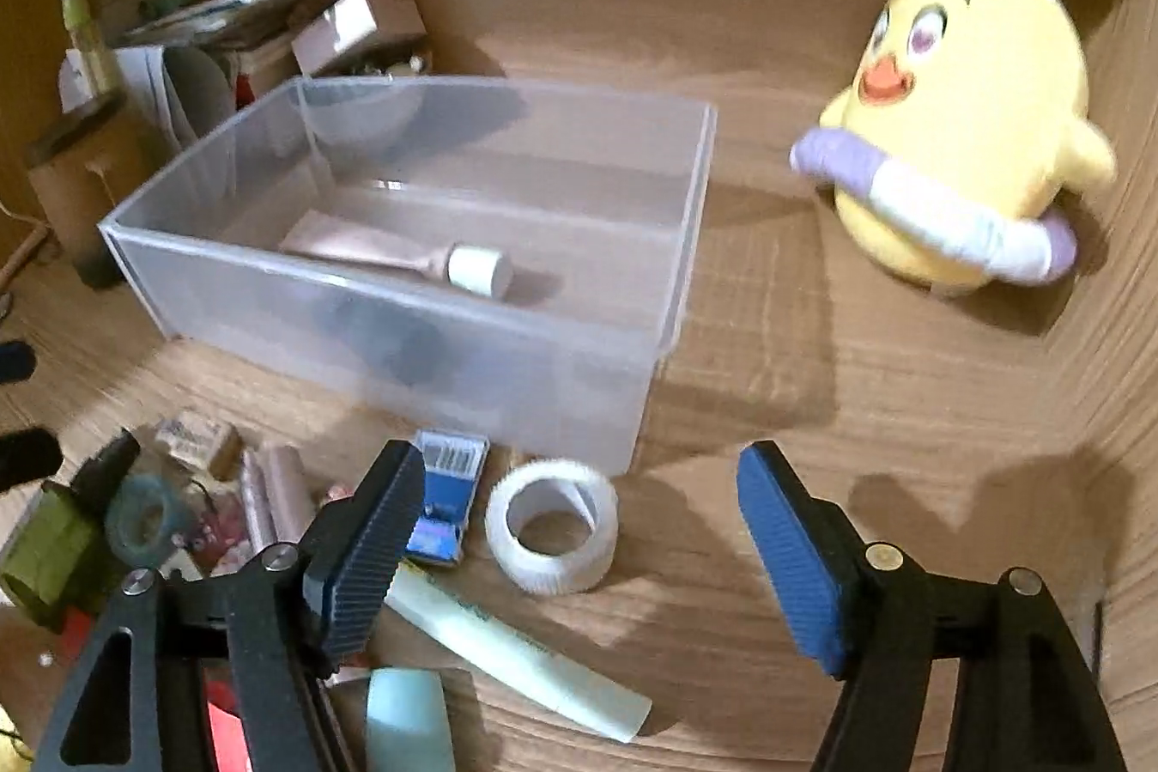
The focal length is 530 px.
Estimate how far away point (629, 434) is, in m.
0.161
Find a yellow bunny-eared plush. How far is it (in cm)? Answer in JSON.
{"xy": [971, 85], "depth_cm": 16.2}
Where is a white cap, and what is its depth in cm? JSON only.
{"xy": [484, 271], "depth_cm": 22.9}
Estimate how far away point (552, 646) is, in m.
0.138
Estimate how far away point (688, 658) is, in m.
0.134
